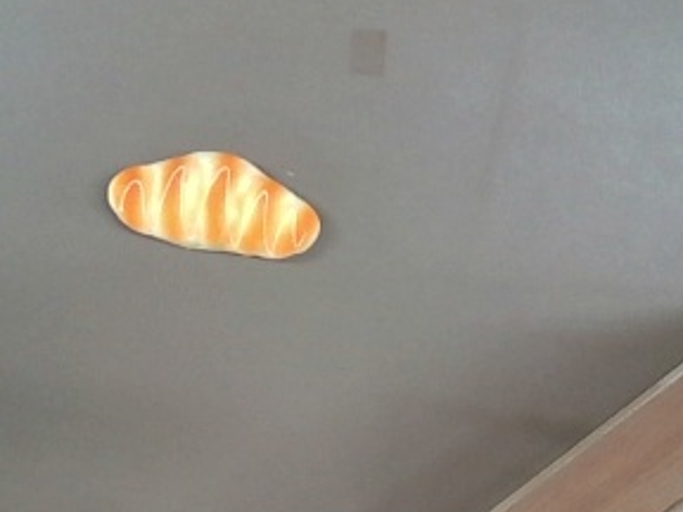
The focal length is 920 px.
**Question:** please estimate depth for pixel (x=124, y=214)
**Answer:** About 56.4 cm.

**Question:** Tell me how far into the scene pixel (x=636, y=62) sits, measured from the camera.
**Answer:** About 58.7 cm.

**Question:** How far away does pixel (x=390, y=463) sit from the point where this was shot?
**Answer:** About 60.8 cm.

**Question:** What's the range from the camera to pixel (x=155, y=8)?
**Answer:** About 57.3 cm.

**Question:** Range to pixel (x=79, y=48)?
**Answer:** About 57.4 cm.

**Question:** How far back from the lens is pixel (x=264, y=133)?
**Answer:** About 58.3 cm.

